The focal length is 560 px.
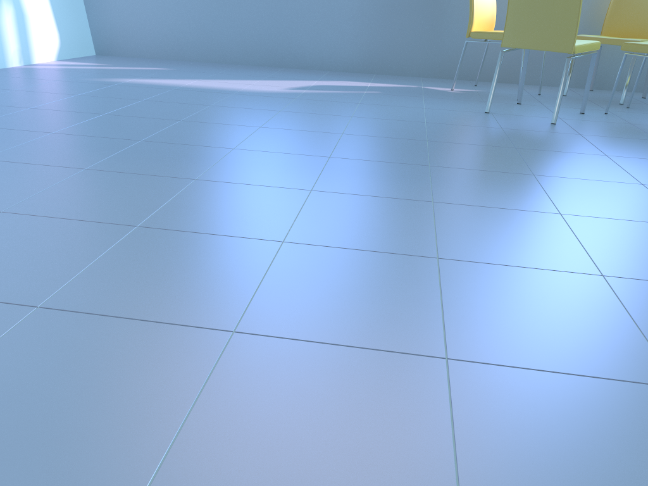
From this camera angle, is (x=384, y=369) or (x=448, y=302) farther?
(x=448, y=302)

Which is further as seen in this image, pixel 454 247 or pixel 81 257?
pixel 454 247

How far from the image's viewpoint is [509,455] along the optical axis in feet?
2.33

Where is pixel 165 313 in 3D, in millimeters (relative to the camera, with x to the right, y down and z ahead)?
(-277, 123, 982)

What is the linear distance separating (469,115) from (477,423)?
2.37 m

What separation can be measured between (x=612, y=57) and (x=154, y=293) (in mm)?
4048

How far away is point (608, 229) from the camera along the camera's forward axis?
58.0 inches

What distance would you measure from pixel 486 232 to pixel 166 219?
0.80 meters

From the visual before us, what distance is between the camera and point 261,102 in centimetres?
293

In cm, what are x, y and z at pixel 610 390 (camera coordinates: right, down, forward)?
(43, 22, 84)

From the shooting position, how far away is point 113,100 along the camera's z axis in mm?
2788

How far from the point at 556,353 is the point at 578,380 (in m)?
0.07

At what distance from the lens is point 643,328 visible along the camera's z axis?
1.02m

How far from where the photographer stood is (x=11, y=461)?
66cm

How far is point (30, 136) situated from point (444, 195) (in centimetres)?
151

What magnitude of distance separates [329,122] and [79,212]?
1.40m

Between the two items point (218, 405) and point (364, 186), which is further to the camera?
point (364, 186)

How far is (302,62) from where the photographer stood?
4.33 m

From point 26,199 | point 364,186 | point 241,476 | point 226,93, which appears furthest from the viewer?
point 226,93

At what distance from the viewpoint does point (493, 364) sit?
893 mm

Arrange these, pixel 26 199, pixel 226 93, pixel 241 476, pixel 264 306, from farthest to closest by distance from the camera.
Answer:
1. pixel 226 93
2. pixel 26 199
3. pixel 264 306
4. pixel 241 476

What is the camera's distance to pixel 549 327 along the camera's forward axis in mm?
1004

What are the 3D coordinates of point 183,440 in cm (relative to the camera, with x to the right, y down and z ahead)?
(-18, 25, 71)
